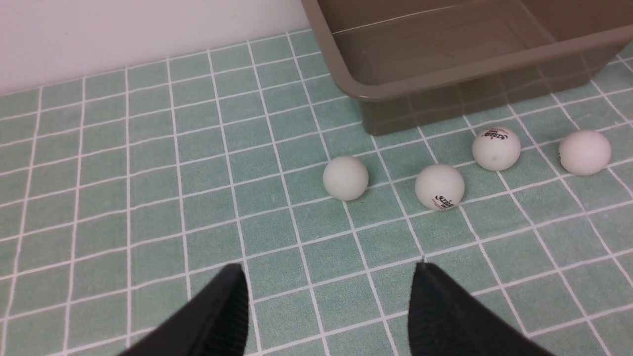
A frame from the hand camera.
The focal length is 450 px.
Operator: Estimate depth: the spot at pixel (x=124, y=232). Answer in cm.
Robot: 39.9 cm
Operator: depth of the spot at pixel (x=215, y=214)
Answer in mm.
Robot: 404 mm
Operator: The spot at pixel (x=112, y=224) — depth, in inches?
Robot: 15.9 in
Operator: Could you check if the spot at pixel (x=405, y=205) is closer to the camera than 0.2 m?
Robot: no
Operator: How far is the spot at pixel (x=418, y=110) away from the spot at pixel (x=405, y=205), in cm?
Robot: 8.9 cm
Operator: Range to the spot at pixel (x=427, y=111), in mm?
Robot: 416 mm
